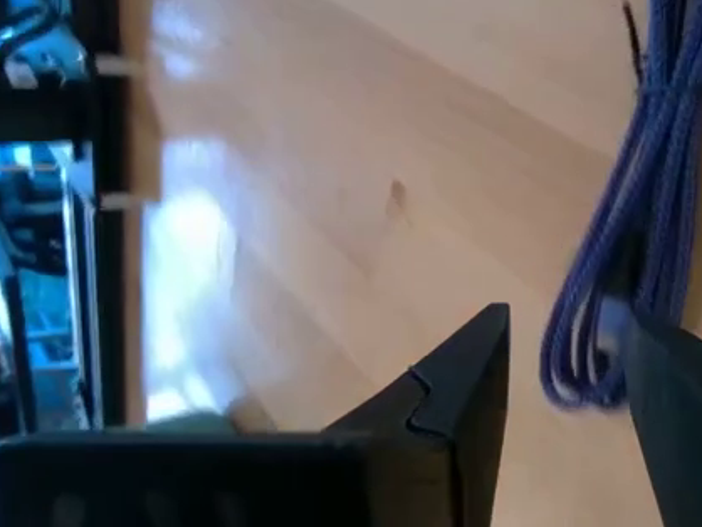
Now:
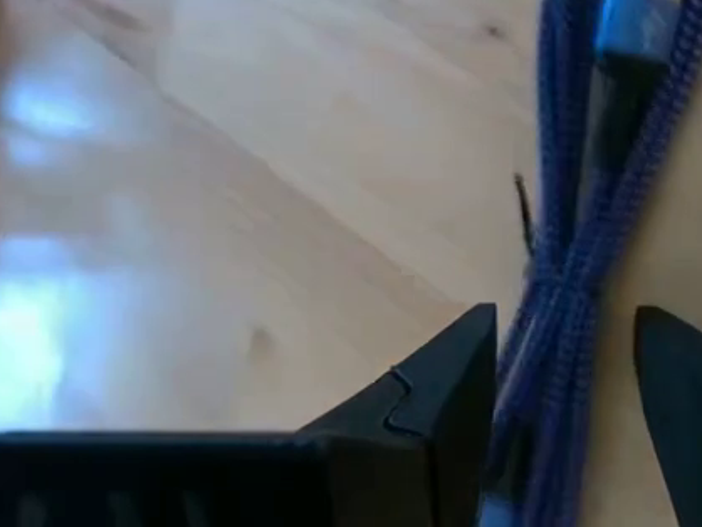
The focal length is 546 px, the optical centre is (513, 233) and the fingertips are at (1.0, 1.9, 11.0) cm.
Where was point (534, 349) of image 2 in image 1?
[644, 161]
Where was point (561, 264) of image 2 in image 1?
[668, 76]
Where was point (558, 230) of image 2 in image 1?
[666, 43]
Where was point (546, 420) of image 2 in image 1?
[655, 229]
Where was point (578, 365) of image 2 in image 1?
[685, 168]
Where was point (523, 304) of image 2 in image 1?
[633, 122]
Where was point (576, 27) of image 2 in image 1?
out of view
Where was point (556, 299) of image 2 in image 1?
[664, 108]
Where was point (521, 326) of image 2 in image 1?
[631, 145]
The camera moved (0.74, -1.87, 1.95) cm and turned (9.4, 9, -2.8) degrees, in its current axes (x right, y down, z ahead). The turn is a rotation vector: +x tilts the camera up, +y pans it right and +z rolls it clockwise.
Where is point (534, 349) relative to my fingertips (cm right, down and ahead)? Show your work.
In image 1: (644, 161)
Lens distortion: small
With the camera's turn undone = (644, 161) rotated by (-9.4, -9, 2.8) degrees = (556, 256)
Parallax in y = 256 - 349 = -93 px
Pixels from centre = 256 - 233 = 23 px
Depth = (focal length × move down - pixels from centre × move ahead) / parallax = (546 × (-1.87) - 23 × 1.95) / (-93) = (-1021.02 - 44.85) / (-93) = -1065.87 / (-93) = 11.5 cm
Right of the camera = (x - centre x) × depth / focal length = (534 - 513) × 11.5 / 546 = 0.4 cm
Down from the camera = (y - centre y) × depth / focal length = (349 - 233) × 11.5 / 546 = 2.4 cm
Offset = (right, down, depth) - fingertips = (0.4, 2.4, 11.5) - (1.0, 1.9, 11.0) = (-0.6, 0.5, 0.5) cm
Would the fingertips close on that exact spot? yes
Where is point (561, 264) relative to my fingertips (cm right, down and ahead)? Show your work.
In image 1: (668, 76)
Lens distortion: small
With the camera's turn undone = (668, 76) rotated by (-9.4, -9, 2.8) degrees = (580, 178)
Parallax in y = 178 - 264 = -86 px
Pixels from centre = 178 - 233 = -55 px
Depth = (focal length × move down - pixels from centre × move ahead) / parallax = (546 × (-1.87) - (-55) × 1.95) / (-86) = (-1021.02 - (-107.25)) / (-86) = -913.77 / (-86) = 10.6 cm
Right of the camera = (x - centre x) × depth / focal length = (561 - 513) × 10.6 / 546 = 0.9 cm
Down from the camera = (y - centre y) × depth / focal length = (264 - 233) × 10.6 / 546 = 0.6 cm
Offset = (right, down, depth) - fingertips = (0.9, 0.6, 10.6) - (1.0, 1.9, 11.0) = (-0.1, -1.3, -0.4) cm
Would the fingertips close on that exact spot? maybe
